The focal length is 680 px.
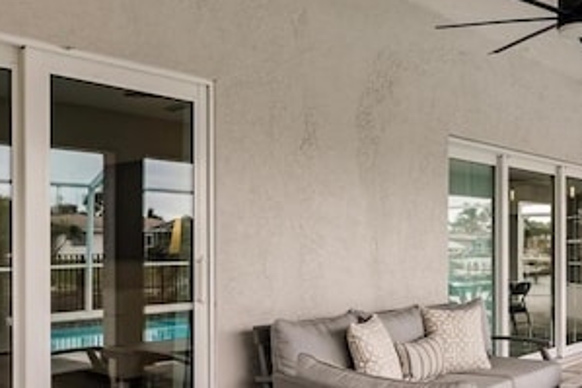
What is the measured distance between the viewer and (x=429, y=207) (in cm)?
515

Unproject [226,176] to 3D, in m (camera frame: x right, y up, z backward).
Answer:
(-0.34, 0.09, -3.79)

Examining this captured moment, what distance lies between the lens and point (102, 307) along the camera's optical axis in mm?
3360

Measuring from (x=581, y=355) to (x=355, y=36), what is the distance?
4.75 m

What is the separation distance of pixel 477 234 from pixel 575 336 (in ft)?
7.85

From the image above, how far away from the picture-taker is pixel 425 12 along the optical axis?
520 centimetres

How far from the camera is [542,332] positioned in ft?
22.2

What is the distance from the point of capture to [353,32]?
4.62 metres

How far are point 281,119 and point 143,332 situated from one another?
1465 mm

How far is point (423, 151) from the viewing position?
513cm

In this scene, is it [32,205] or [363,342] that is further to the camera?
[363,342]

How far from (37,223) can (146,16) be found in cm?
115

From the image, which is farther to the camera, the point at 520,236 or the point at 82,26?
the point at 520,236

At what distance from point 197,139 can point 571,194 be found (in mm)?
5094

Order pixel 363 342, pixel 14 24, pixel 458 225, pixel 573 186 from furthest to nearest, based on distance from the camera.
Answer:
pixel 573 186
pixel 458 225
pixel 363 342
pixel 14 24

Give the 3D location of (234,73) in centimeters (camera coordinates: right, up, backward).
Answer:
(-30, 66, -387)

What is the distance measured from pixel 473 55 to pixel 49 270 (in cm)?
396

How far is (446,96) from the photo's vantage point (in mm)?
5404

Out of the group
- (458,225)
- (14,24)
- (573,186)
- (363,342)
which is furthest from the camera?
(573,186)

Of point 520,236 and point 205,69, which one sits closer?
point 205,69

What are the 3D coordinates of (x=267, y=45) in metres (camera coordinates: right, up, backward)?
(-0.12, 0.84, -4.06)

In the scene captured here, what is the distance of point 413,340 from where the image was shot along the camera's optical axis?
427 cm

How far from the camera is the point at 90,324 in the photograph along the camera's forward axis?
3.31 metres
